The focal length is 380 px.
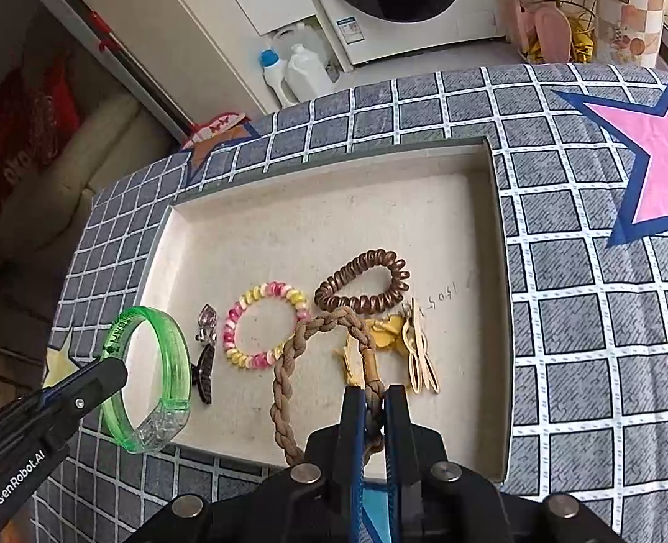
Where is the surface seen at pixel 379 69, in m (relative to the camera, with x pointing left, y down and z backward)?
(-0.154, -0.753, -1.276)

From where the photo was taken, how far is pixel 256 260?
0.987 ft

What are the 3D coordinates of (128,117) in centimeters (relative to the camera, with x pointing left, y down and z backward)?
(71.9, -54.4, -111.6)

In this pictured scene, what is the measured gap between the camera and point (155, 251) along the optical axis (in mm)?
327

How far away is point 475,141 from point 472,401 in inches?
6.48

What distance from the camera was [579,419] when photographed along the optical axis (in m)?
0.161

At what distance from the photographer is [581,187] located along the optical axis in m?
0.217

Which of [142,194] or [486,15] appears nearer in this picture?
[142,194]

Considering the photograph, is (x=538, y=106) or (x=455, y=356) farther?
(x=538, y=106)

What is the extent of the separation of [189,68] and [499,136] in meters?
1.054

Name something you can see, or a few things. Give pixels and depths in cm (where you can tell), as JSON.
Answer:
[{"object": "dark clip", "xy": [205, 373], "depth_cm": 26.5}, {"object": "brown spiral hair tie", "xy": [363, 282]}, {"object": "braided brown rope bracelet", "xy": [288, 369]}]

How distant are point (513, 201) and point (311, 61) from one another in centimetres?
119.0

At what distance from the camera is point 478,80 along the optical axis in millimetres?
296

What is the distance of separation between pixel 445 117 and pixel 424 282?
0.509ft

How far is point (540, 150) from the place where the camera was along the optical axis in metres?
0.243

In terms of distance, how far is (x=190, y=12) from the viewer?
0.843 metres

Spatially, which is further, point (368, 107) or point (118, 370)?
point (368, 107)

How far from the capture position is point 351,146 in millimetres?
321
